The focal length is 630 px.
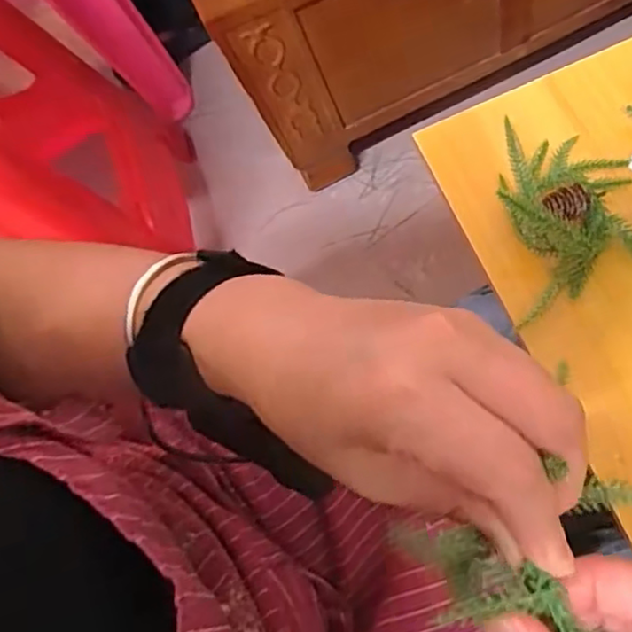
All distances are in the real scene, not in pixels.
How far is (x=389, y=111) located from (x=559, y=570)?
79.2 centimetres

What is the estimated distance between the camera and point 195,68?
119.2cm

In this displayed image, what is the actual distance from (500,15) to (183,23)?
0.607 meters

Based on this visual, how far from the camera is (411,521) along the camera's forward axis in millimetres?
438

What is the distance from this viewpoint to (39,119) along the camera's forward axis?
0.981m

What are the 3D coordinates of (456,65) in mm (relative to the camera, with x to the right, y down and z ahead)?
(199, -355, 826)

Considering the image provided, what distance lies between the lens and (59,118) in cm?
100.0

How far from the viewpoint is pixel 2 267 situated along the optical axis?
0.323 meters

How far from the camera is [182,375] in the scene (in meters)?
0.254

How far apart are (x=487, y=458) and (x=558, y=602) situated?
5.6cm

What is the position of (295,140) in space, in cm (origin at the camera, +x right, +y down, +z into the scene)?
(-1.8, -24.9, 88.0)

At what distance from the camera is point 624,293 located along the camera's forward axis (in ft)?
1.166

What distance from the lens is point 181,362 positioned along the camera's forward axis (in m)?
0.251

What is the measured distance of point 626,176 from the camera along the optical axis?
0.366 m

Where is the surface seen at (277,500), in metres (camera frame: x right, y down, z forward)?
(-0.015, 0.111, 0.442)
